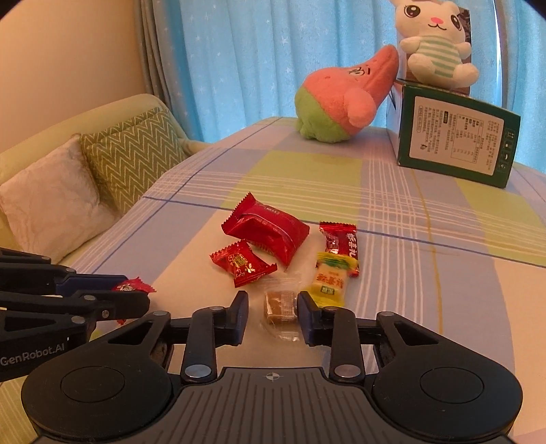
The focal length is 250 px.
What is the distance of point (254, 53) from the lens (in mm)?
761

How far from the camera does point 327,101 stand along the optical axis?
0.373 metres

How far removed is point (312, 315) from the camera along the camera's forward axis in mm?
100

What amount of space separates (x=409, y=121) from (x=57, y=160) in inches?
42.84

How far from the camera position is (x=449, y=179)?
30.3cm

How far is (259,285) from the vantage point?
0.189 meters

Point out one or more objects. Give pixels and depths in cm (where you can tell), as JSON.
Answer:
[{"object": "checked tablecloth", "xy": [427, 222], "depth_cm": 23.2}, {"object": "red wrappers", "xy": [270, 232], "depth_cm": 20.1}, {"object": "clear-wrapped toffee", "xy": [281, 306]}]

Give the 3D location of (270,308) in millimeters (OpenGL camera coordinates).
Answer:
(-1, -46, -159)

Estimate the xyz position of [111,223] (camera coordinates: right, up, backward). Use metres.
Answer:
(-0.637, 0.052, -0.879)

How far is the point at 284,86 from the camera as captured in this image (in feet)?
2.503

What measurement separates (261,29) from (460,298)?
94.2cm

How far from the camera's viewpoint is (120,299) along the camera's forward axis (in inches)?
5.20

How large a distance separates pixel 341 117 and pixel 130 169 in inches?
32.11

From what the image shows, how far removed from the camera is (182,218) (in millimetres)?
272

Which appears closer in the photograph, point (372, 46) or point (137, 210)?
point (137, 210)

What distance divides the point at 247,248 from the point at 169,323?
12.0 centimetres

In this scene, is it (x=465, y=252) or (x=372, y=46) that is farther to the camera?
(x=372, y=46)

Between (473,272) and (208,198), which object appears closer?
(473,272)
